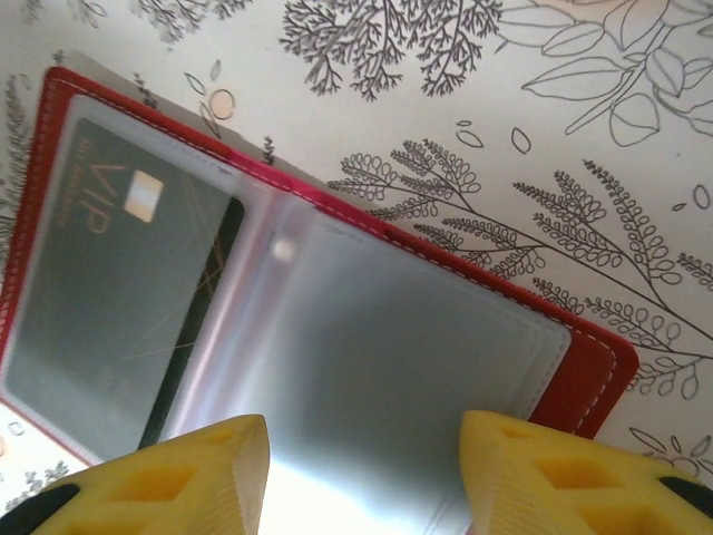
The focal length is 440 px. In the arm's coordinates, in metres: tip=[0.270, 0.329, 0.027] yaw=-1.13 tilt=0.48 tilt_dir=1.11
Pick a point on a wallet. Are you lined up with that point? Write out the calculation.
Wallet: at (192, 287)
Going straight down, the gripper lands at: (376, 416)
Offset right in the picture ≈ -0.044 m
Offset up in the picture ≈ 0.031 m
Picture right, in the arm's axes = (cos(yaw), sin(yaw)) = (cos(-1.13), sin(-1.13)) = (0.427, -0.904)
Picture up, in the arm's axes = (-sin(yaw), cos(yaw)) = (0.904, 0.427)
Move = offset right × picture right + offset up × picture up = -0.044 × (0.427, -0.904) + 0.031 × (0.904, 0.427) = (0.009, 0.053) m
Goal = tip + move = (0.270, 0.329) + (0.009, 0.053) = (0.279, 0.382) m
Length of the move = √(0.009² + 0.053²) = 0.054 m
Lined up (within 0.02 m)? 0.054 ≥ 0.02, so no
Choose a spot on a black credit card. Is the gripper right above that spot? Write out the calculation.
Black credit card: at (135, 245)
Going straight down, the gripper lands at: (376, 416)
Offset right in the picture ≈ -0.060 m
Offset up in the picture ≈ 0.042 m
Picture right, in the arm's axes = (cos(yaw), sin(yaw)) = (cos(-1.13), sin(-1.13)) = (0.427, -0.904)
Picture up, in the arm's axes = (-sin(yaw), cos(yaw)) = (0.904, 0.427)
Move = offset right × picture right + offset up × picture up = -0.060 × (0.427, -0.904) + 0.042 × (0.904, 0.427) = (0.012, 0.072) m
Goal = tip + move = (0.270, 0.329) + (0.012, 0.072) = (0.282, 0.401) m
Length of the move = √(0.012² + 0.072²) = 0.073 m
Lined up (within 0.02 m)? 0.073 ≥ 0.02, so no
